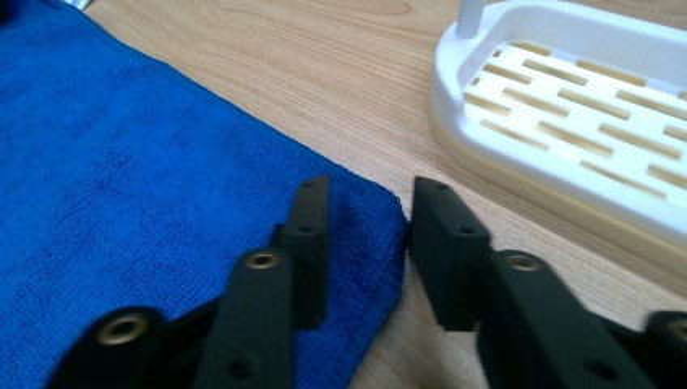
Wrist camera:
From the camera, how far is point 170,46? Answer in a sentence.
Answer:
I'd say 0.178 m.
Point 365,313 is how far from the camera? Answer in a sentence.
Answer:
The camera is 0.082 m from point 365,313.
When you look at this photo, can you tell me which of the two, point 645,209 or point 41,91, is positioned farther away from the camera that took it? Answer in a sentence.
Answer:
Point 41,91 is further.
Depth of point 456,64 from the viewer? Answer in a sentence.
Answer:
Point 456,64 sits about 0.114 m away.
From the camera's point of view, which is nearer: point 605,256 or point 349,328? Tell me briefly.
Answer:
Should be point 349,328.
